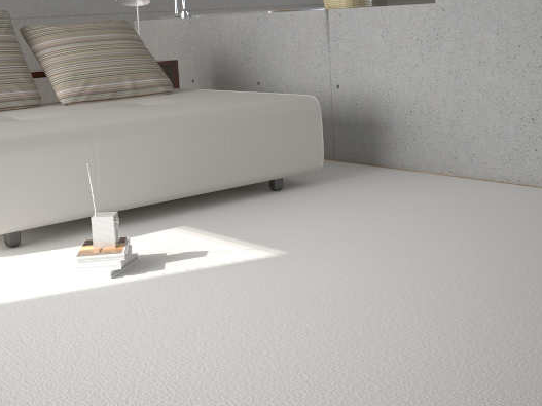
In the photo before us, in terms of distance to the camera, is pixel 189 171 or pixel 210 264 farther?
pixel 189 171

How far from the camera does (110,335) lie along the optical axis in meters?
2.99

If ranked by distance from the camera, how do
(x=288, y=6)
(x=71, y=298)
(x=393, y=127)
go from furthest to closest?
(x=288, y=6) > (x=393, y=127) > (x=71, y=298)

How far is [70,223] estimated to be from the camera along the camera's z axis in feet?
15.3

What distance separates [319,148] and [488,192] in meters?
1.00

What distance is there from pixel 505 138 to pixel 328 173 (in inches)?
46.0

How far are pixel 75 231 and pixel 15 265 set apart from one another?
588 mm

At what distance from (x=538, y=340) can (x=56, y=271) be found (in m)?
1.99

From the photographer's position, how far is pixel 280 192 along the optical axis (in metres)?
5.13

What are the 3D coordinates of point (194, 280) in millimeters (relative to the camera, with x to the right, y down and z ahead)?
(-290, 292, 3540)

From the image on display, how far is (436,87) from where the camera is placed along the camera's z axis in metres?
5.29

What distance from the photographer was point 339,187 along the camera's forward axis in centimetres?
517

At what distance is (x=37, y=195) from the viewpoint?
4.18 metres

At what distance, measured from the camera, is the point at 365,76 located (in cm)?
574

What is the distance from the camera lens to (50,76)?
5.56m

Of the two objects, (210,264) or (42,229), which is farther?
(42,229)

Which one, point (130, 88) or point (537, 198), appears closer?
point (537, 198)

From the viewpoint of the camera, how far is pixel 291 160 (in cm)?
510

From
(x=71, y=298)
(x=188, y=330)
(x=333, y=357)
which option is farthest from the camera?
(x=71, y=298)

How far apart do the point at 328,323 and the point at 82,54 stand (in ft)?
10.7

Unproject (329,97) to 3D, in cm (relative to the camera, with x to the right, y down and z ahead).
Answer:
(39, -71, 604)

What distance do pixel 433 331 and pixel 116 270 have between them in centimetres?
140

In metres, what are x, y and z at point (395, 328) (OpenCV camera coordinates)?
(0.39, 0.39, 2.88)
